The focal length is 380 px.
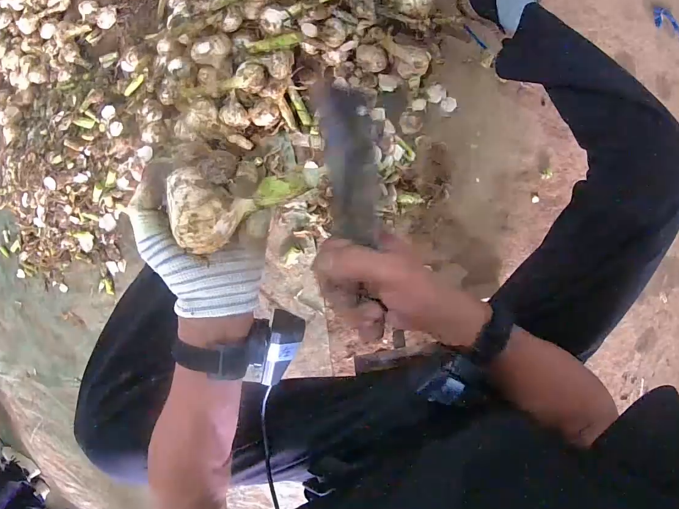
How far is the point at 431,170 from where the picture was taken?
63.2cm

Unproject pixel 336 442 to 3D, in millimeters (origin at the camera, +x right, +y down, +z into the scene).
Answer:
(2, 216, 394)

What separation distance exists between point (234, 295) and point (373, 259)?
0.360ft

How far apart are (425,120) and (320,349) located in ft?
1.536

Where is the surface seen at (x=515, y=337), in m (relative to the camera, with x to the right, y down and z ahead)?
(0.156, 0.074, 0.299)

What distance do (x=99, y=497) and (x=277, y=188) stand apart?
1544mm

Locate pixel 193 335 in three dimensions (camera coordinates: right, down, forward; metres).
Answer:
(-0.117, 0.068, 0.284)

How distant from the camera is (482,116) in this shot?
60.6cm

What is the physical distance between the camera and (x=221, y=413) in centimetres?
29.7

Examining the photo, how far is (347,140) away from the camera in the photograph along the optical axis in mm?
627

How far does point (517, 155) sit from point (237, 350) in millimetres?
583

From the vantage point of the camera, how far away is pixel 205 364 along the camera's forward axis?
0.933ft

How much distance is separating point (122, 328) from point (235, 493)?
0.783 metres

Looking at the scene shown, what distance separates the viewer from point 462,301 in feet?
0.963

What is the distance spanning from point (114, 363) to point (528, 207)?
0.704 meters

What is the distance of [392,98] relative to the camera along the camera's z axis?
0.604 metres

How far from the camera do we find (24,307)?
2.686ft

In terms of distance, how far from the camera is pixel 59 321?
0.805m
